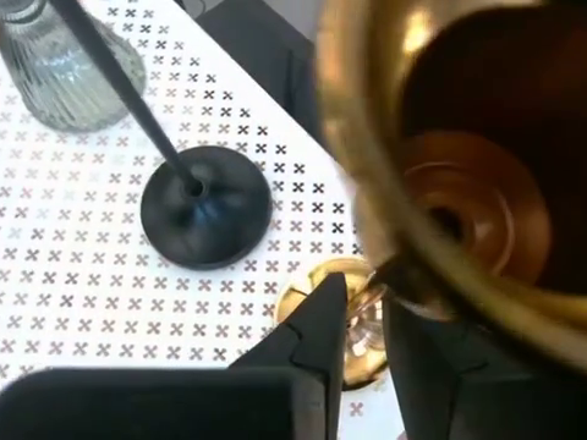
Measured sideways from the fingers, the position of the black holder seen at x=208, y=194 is 6.8 cm to the left.
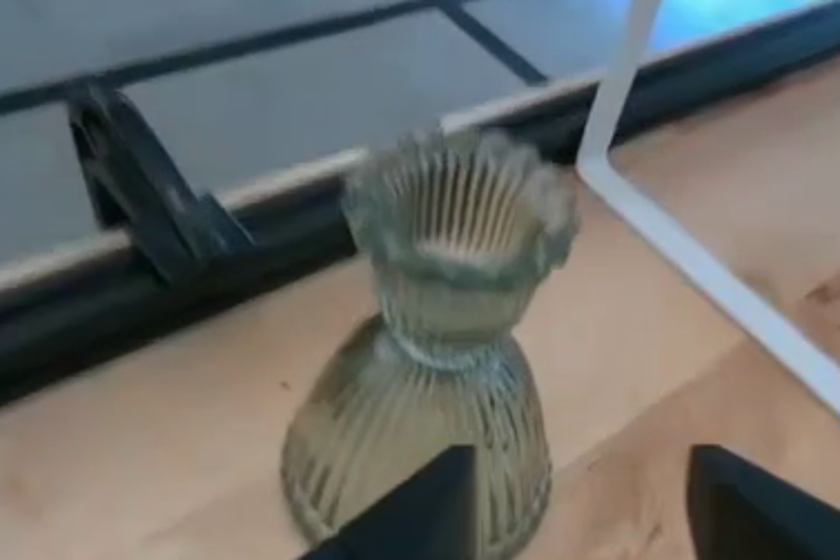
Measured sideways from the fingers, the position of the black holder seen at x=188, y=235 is 10.3 cm to the left.
